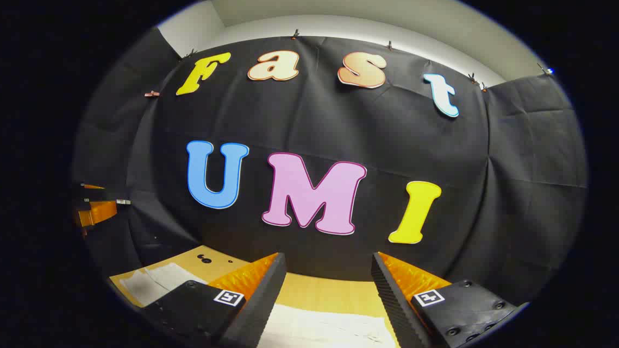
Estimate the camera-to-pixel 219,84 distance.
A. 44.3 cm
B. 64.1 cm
B
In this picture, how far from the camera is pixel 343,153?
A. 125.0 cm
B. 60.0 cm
B
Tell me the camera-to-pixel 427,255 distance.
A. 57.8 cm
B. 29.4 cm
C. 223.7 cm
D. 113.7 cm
A
